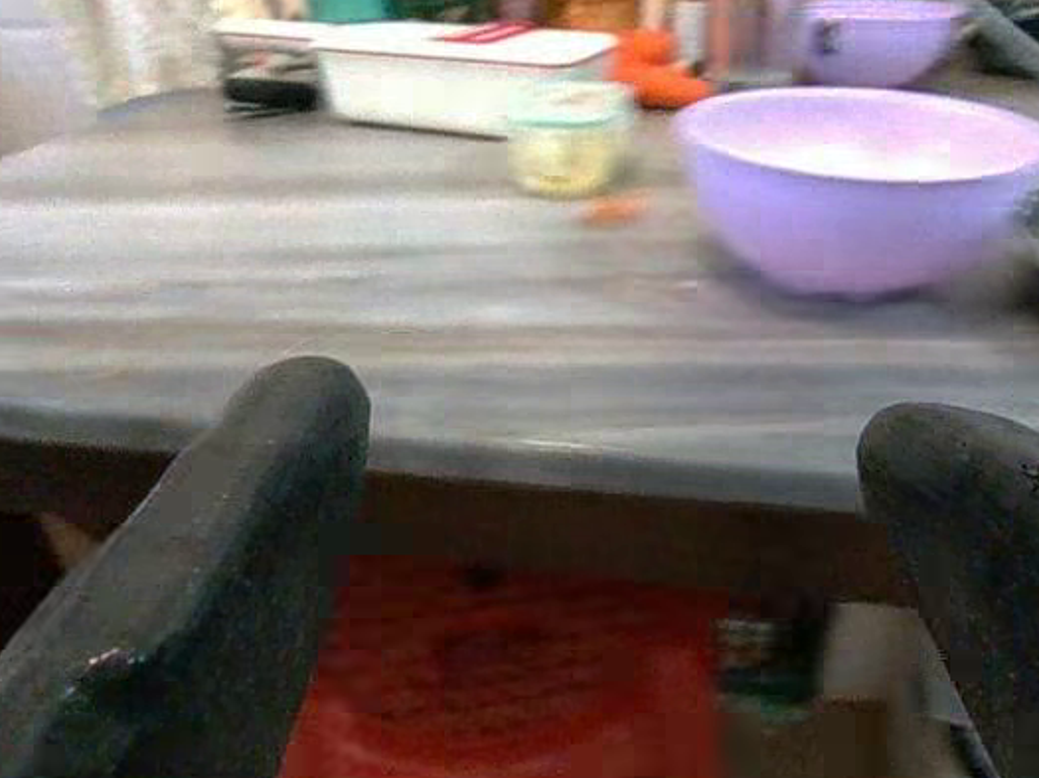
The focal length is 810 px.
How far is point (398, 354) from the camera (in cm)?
29.8
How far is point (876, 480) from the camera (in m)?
0.10
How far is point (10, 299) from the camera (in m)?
0.34
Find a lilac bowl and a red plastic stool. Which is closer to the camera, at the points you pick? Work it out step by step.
Lilac bowl: at (850, 192), depth ≈ 27.1 cm
Red plastic stool: at (494, 705), depth ≈ 47.5 cm
Comparison: 27.1 < 47.5
Answer: lilac bowl
